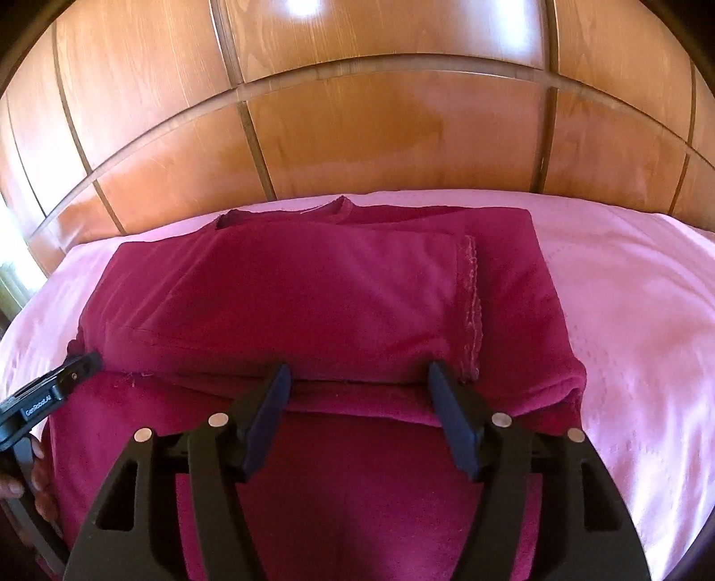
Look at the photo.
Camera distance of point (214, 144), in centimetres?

Approximately 29.9 centimetres.

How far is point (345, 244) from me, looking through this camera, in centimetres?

Approximately 16.7 centimetres.

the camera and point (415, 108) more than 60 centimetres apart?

No.

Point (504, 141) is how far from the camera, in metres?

Approximately 0.273 metres.

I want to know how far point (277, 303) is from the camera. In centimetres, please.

Approximately 14.4 centimetres.

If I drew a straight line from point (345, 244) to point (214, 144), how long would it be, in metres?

Approximately 0.290 metres.

